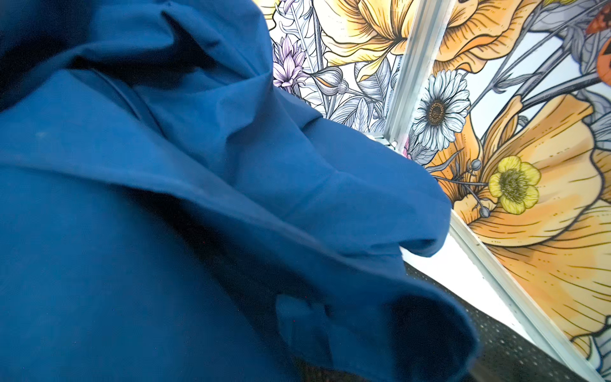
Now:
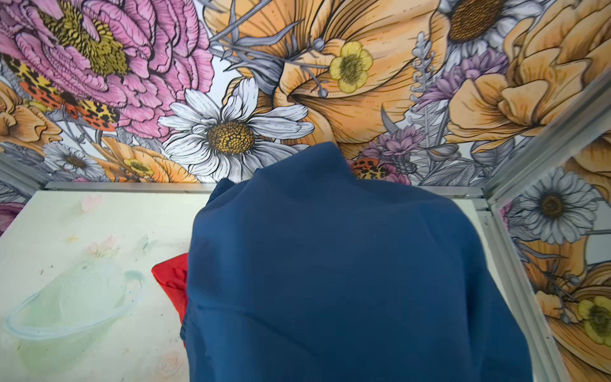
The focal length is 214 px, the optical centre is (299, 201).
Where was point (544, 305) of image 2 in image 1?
[464, 214]
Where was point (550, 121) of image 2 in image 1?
[408, 33]
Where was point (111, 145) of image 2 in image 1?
out of view
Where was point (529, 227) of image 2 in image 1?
[427, 147]
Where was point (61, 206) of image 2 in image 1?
out of view
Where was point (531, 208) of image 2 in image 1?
[423, 129]
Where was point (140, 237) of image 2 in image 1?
out of view
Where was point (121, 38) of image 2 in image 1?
out of view
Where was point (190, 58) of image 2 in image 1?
out of view
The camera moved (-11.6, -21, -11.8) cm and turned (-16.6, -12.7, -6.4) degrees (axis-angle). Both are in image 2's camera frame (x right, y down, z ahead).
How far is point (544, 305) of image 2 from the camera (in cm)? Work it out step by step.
Same point in image 1: (464, 214)
Lens distortion: small, but non-square pixels can throw off triangulation
Depth by eye ~ 38.4 cm
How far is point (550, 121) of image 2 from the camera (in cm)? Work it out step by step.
Same point in image 1: (408, 33)
Lens distortion: small, but non-square pixels can throw off triangulation
Depth by eye ~ 34.7 cm
